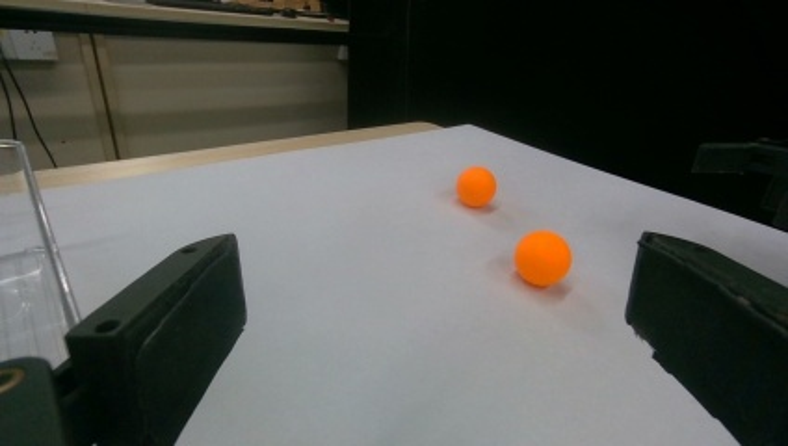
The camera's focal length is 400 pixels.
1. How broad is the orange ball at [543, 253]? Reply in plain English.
To grasp the orange ball at [543, 253], the gripper must open about 38 mm.
